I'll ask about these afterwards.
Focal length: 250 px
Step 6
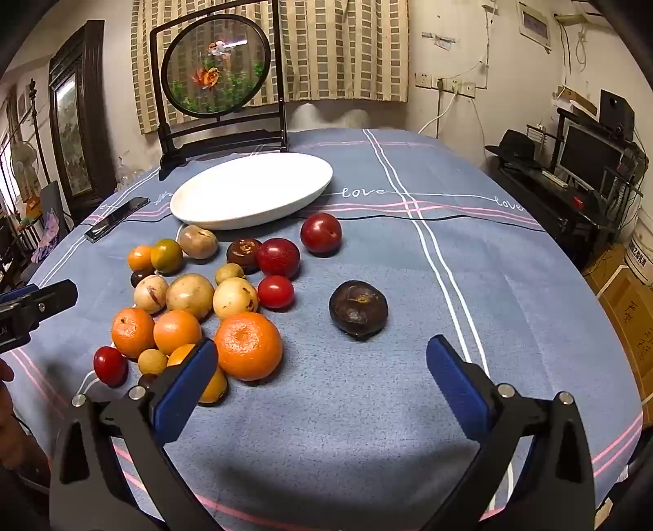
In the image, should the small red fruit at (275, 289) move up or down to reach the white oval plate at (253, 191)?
Up
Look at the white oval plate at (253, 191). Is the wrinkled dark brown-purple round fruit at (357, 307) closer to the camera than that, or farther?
Closer
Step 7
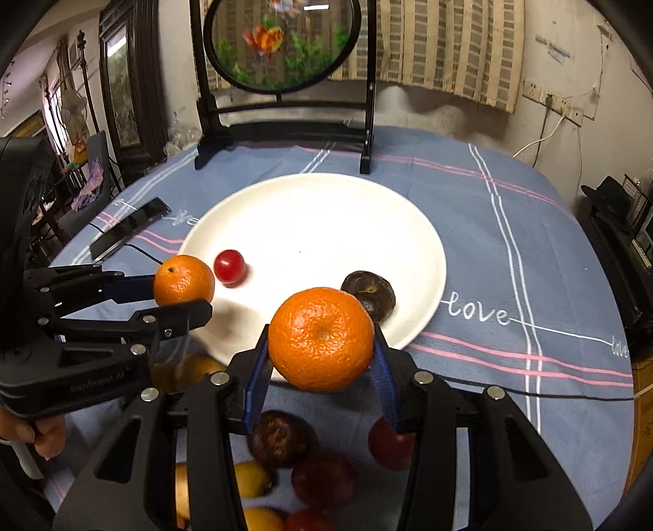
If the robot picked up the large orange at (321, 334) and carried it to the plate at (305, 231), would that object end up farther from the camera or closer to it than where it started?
Farther
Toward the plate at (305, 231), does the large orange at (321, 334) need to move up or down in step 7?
Up
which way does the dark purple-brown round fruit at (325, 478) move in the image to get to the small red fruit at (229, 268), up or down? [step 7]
Up
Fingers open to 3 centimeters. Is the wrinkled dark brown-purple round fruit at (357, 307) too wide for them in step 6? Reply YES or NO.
YES
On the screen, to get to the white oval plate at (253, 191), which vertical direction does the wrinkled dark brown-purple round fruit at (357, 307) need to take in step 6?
Up
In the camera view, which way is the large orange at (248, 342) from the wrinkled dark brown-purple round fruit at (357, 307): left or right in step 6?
Left
